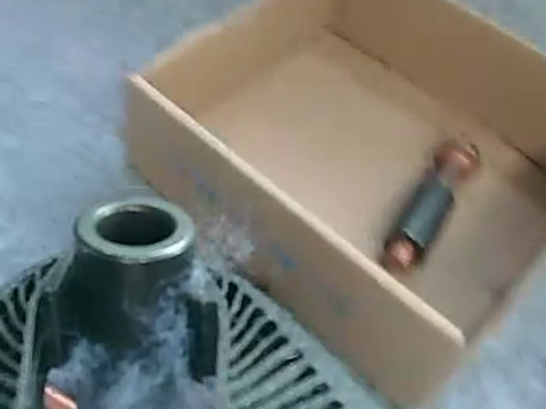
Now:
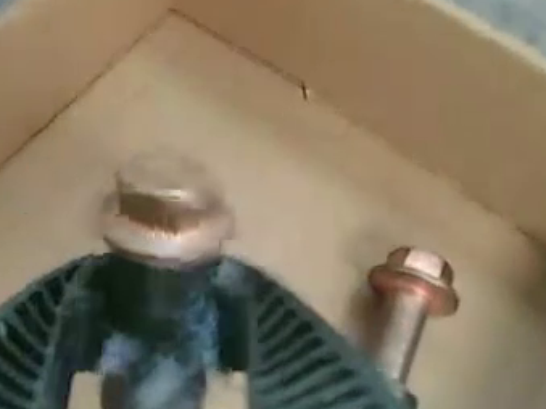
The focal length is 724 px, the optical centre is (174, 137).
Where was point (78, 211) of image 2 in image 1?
[278, 109]
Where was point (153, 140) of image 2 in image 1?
[319, 86]
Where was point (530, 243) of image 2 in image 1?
[524, 162]
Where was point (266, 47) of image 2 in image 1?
[385, 49]
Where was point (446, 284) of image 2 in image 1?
[472, 155]
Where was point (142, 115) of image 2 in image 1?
[313, 74]
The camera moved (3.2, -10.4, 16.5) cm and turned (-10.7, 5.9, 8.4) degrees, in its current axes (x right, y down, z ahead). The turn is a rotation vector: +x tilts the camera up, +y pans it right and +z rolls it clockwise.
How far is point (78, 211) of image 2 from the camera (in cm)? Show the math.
Match in image 1: (278, 109)
Lens distortion: small
Corrected for the turn = (278, 109) rotated by (10.7, -5.9, -8.4) degrees = (189, -38)
Parallax in y = -38 - 211 = -249 px
Pixels from centre = -38 - 137 = -175 px
Depth = (focal length * move down - pixels from centre * move ahead) / parallax = (724 * (-10.4) - (-175) * 16.5) / (-249) = (-7529.6 - (-2887.5)) / (-249) = -4642.1 / (-249) = 18.6 cm
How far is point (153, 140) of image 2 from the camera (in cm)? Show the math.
Match in image 1: (319, 86)
Lens distortion: small
Corrected for the turn = (319, 86) rotated by (10.7, -5.9, -8.4) degrees = (227, -67)
Parallax in y = -67 - 140 = -207 px
Pixels from centre = -67 - 137 = -204 px
Depth = (focal length * move down - pixels from centre * move ahead) / parallax = (724 * (-10.4) - (-204) * 16.5) / (-207) = (-7529.6 - (-3366)) / (-207) = -4163.6 / (-207) = 20.1 cm
